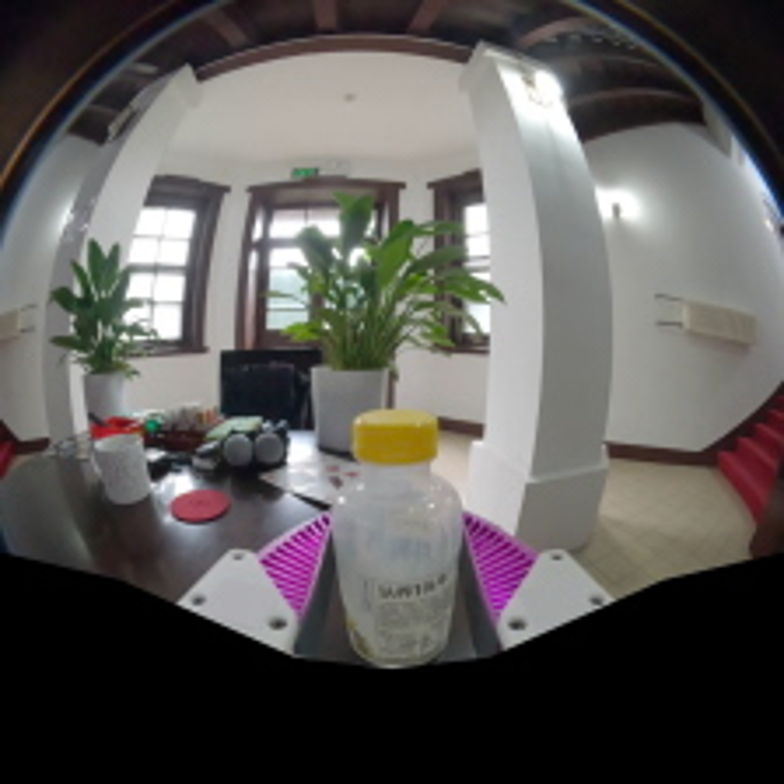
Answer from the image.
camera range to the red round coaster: 32.6 centimetres
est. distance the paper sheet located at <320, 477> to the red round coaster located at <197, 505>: 20.3 centimetres
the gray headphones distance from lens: 47.3 centimetres
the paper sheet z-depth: 46.7 centimetres
